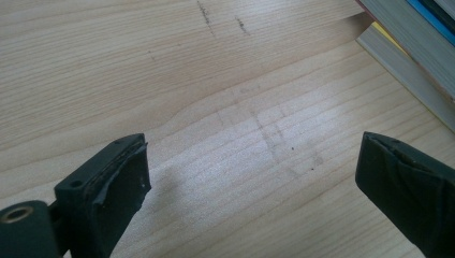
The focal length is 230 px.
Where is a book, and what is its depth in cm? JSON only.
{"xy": [375, 40], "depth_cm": 14.8}
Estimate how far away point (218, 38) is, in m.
0.15
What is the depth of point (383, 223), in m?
0.12
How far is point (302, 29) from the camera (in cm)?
16.1
